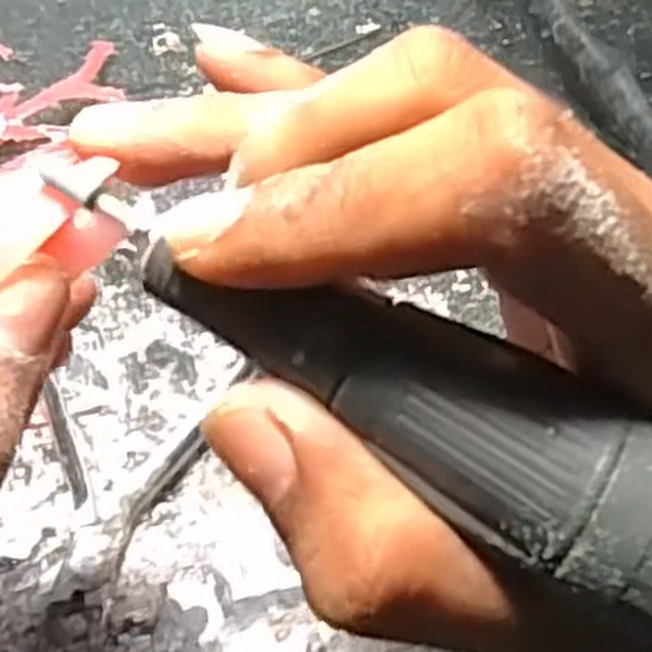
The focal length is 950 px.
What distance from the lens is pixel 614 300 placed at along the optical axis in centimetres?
11.8

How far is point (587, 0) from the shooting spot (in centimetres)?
38.5

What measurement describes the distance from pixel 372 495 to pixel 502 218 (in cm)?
4.3

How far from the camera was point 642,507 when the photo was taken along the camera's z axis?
0.12m

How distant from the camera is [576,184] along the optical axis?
109 mm

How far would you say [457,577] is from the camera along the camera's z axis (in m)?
0.13

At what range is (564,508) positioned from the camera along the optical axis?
0.12 m

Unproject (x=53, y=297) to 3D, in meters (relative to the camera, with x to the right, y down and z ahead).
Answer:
(-0.042, -0.005, 0.155)

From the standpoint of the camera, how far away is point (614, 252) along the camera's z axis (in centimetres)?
11.4

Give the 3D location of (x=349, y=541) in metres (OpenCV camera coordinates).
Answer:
(0.004, 0.027, 0.128)

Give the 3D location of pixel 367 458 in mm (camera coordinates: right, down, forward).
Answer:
(6, 17, 132)

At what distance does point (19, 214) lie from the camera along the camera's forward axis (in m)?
0.15

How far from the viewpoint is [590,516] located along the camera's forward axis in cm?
12.2
